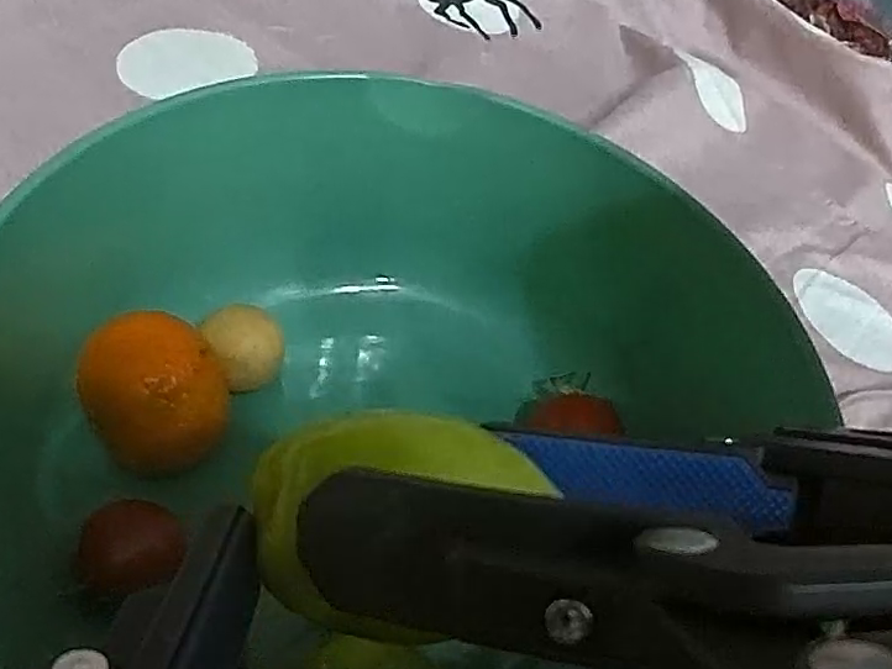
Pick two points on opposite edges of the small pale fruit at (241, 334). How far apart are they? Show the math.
Actual size ≈ 2.6 cm
Edge pixels: (227, 306), (268, 384)
Size in pixels = √((268 - 227)² + (384 - 306)²) = 88 px
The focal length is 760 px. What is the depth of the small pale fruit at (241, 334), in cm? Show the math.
Depth = focal length × actual size / size in pixels = 760 × 2.6 / 88 = 22.5 cm
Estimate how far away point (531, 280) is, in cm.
24.5
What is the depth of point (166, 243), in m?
0.206
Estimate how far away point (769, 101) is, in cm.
49.4
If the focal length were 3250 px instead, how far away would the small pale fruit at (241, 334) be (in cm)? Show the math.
Depth = focal length × actual size / size in pixels = 3250 × 2.6 / 88 = 96.0 cm
